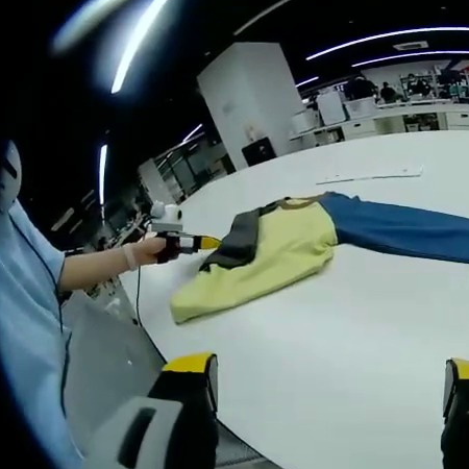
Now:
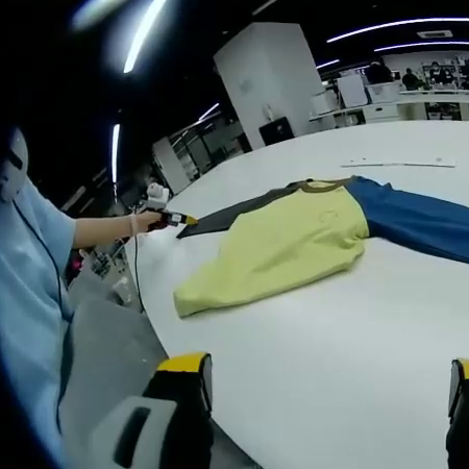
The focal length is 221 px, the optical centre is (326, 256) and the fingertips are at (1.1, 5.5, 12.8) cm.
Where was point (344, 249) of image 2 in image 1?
[315, 255]
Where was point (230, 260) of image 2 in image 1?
[219, 271]
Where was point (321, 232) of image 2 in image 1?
[296, 243]
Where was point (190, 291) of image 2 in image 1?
[184, 299]
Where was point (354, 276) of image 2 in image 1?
[326, 278]
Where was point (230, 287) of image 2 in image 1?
[220, 294]
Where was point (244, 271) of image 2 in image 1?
[231, 280]
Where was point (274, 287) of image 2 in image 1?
[256, 291]
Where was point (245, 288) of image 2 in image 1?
[232, 294]
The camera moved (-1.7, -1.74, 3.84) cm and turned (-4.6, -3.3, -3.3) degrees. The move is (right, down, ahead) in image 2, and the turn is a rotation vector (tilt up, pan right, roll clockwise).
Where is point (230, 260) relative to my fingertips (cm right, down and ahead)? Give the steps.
Match in image 1: (219, 271)
Lens distortion: too large to triangulate
Estimated depth ~ 31.5 cm
Right of the camera ~ -14.6 cm
Down from the camera ~ 0.5 cm
From the fingertips = (right, down, depth) - fingertips = (-14.6, 0.5, 31.5) - (1.1, 5.5, 12.8) = (-15.7, -5.0, 18.7) cm
Would the fingertips close on that exact spot? no
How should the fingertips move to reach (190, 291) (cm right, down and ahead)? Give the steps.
Match in image 1: (184, 299)
Lens distortion: too large to triangulate
Estimated depth ~ 28.1 cm
Right of the camera ~ -20.3 cm
Down from the camera ~ 5.2 cm
From the fingertips = (right, down, depth) - fingertips = (-20.3, 5.2, 28.1) - (1.1, 5.5, 12.8) = (-21.4, -0.3, 15.3) cm
Would the fingertips close on that exact spot? no
